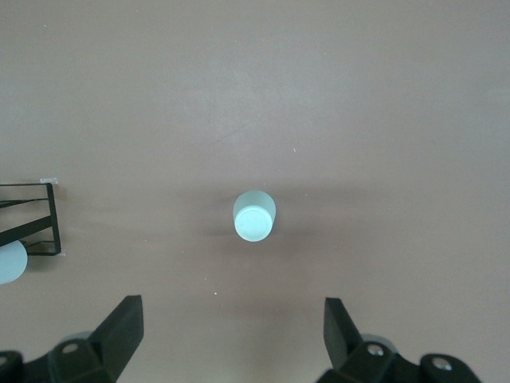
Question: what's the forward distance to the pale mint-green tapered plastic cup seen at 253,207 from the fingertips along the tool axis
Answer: Around 295 mm forward.

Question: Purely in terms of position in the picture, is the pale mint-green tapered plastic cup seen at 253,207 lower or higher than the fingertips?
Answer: The pale mint-green tapered plastic cup seen at 253,207 is higher in the picture.

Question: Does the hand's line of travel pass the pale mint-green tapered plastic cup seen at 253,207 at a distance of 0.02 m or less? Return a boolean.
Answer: true

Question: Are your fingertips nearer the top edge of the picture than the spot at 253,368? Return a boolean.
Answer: True.

